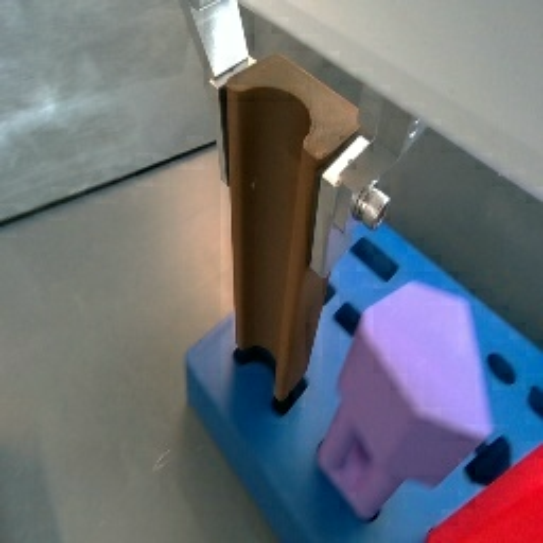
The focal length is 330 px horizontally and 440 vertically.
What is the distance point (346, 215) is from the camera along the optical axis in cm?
11.1

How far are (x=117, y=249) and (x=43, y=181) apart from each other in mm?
108

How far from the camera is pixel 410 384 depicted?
125 mm

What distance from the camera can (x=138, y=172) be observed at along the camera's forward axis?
0.42 meters

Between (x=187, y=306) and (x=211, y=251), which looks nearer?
(x=187, y=306)

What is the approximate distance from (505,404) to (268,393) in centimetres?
18.2

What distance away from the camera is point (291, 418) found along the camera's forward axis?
0.723 feet

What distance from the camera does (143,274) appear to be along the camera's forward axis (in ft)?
1.11

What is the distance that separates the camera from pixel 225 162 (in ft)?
0.48

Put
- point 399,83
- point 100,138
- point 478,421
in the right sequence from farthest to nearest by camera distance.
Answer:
point 100,138 > point 478,421 > point 399,83

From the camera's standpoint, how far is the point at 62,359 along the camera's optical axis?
0.28 metres

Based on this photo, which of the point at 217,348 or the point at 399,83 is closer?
the point at 399,83

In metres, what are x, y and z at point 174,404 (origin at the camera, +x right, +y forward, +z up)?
(-0.073, 0.269, -0.081)

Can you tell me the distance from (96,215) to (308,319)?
30.0 centimetres

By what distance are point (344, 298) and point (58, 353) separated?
0.25 metres

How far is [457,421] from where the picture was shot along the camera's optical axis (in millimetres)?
119

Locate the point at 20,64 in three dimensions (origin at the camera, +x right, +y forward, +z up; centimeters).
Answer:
(-27.0, 36.1, 17.1)

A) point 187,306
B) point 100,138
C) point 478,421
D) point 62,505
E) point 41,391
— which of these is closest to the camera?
point 478,421

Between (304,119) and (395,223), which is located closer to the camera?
(304,119)

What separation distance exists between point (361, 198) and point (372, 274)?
211 mm

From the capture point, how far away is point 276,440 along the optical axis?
212mm

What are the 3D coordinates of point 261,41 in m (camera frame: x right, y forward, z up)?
(-0.005, 0.494, 0.259)

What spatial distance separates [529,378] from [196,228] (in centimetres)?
33.3
